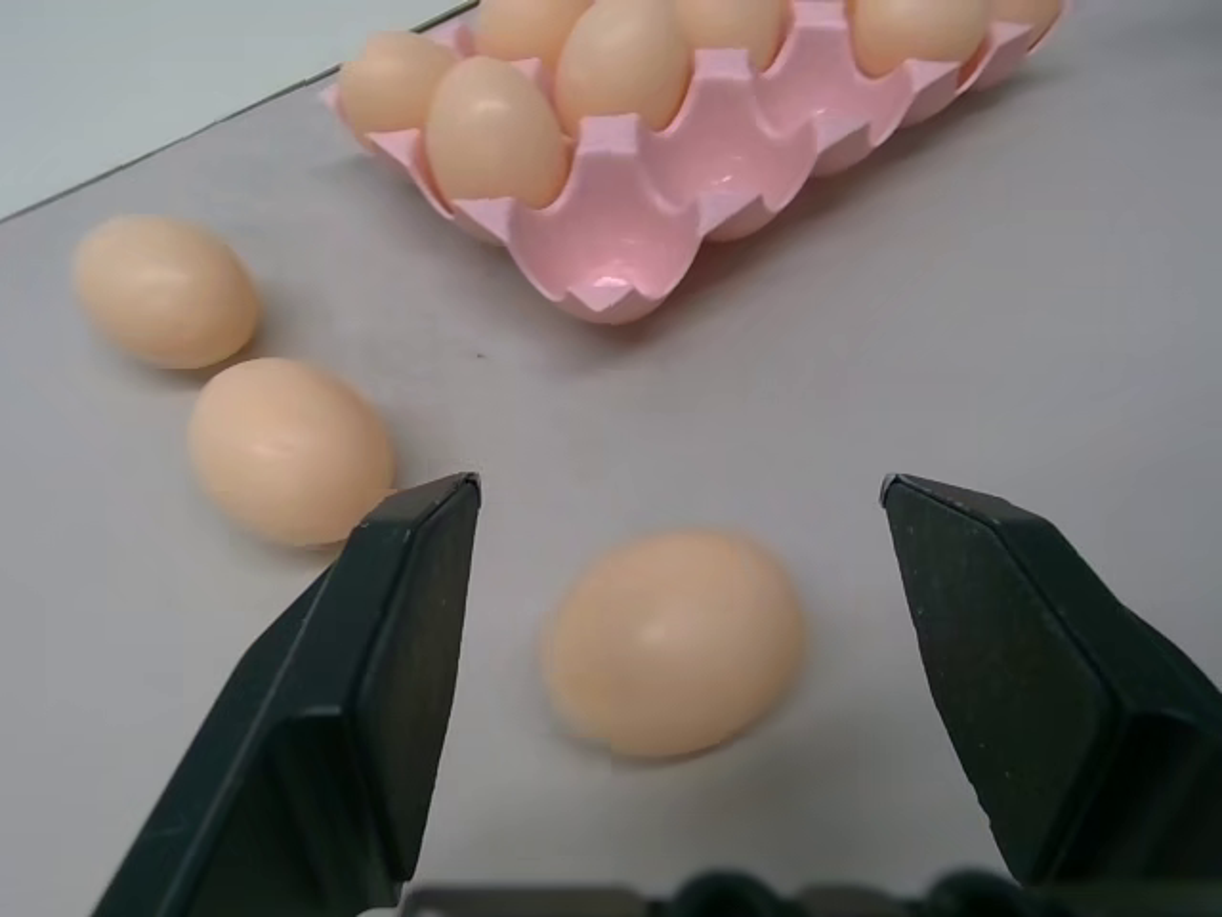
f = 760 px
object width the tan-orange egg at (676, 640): 48 millimeters.
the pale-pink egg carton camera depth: 198 millimeters.
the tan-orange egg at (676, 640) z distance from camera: 130 millimeters.
